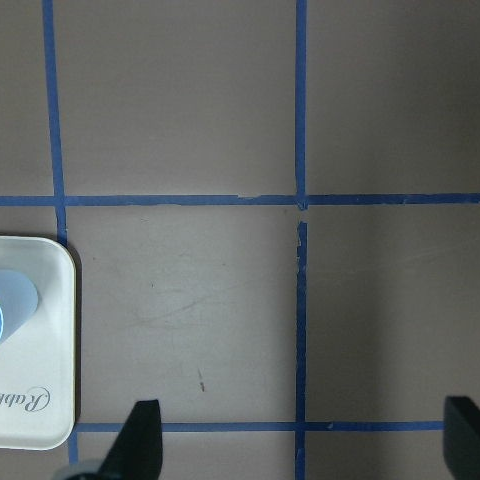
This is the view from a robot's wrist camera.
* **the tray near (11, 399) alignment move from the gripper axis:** Left: 28 cm, down: 14 cm
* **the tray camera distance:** 48 cm
